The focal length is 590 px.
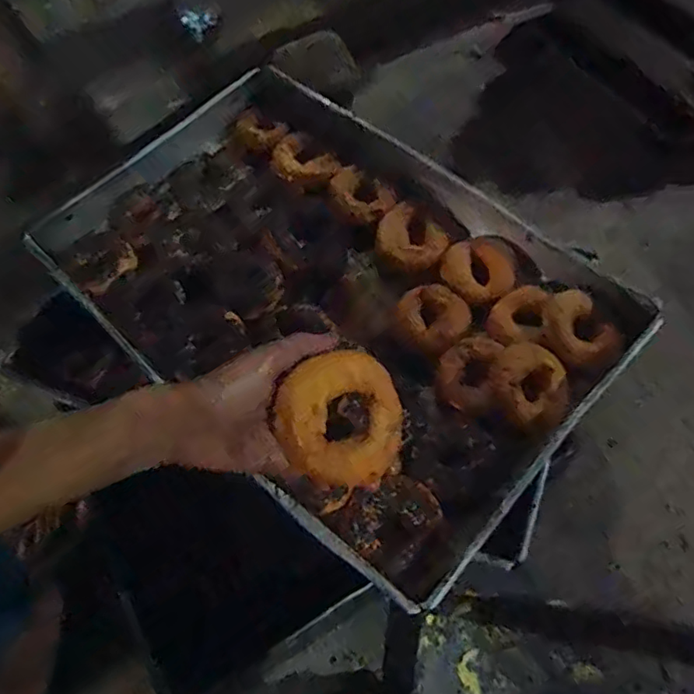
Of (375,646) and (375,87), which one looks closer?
(375,646)

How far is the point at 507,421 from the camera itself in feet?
1.953

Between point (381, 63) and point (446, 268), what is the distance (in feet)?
2.203

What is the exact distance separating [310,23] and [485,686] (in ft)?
3.579

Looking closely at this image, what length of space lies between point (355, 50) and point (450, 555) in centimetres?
98.4

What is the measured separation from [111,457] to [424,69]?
1090 mm

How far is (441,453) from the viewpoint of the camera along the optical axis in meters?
0.593

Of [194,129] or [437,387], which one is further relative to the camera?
[194,129]

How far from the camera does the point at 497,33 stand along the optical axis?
1.210 metres

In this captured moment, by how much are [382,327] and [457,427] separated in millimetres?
149

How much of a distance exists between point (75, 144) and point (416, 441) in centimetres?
87.2

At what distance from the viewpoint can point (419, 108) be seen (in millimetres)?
1220

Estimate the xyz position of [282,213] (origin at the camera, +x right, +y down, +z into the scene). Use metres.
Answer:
(-0.084, -0.172, 0.760)

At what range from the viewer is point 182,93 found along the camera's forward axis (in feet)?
3.574

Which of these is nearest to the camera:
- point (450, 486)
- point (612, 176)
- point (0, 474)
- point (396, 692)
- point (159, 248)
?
point (0, 474)

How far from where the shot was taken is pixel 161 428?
38.1 centimetres

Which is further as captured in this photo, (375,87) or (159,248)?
(375,87)

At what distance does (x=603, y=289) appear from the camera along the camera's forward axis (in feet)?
2.153

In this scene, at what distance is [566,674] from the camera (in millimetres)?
652

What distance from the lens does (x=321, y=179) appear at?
77.3cm

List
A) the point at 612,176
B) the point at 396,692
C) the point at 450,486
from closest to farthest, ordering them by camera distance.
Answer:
the point at 450,486 → the point at 396,692 → the point at 612,176

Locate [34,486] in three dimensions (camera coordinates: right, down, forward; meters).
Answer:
(-0.197, 0.088, 0.372)

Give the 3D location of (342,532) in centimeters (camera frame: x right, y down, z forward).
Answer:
(-0.4, 17.3, 55.0)
